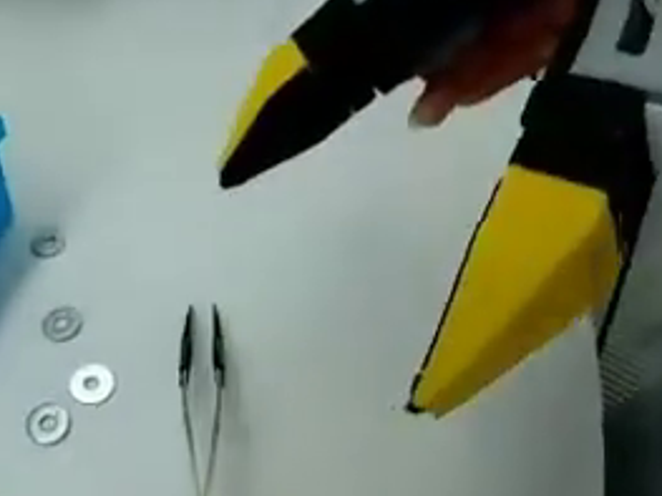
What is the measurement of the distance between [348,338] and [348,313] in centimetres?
1.3

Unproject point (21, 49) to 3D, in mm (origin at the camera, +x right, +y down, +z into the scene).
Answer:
(-242, -168, 356)

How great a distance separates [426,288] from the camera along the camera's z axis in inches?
9.30

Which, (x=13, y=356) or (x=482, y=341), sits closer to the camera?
(x=482, y=341)

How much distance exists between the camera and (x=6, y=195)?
0.21 metres

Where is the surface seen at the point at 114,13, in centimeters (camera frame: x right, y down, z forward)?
(-18.5, -21.7, 42.0)

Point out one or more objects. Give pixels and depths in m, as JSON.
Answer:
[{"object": "washers", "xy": [64, 326], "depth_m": 0.188}, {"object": "tweezers", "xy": [220, 356], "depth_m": 0.188}]

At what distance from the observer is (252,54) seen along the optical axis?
1.244 ft

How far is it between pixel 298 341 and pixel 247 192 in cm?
9.1

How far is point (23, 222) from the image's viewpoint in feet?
0.73

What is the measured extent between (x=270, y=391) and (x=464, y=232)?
5.32 inches

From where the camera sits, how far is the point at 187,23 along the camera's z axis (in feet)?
1.35

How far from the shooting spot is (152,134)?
287 mm

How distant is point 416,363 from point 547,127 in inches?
5.18

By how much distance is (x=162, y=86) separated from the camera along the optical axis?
1.075ft

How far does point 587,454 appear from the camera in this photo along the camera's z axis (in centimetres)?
18.9

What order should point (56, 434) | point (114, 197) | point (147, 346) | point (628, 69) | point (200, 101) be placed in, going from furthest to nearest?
1. point (200, 101)
2. point (114, 197)
3. point (147, 346)
4. point (56, 434)
5. point (628, 69)

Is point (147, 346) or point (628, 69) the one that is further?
point (147, 346)
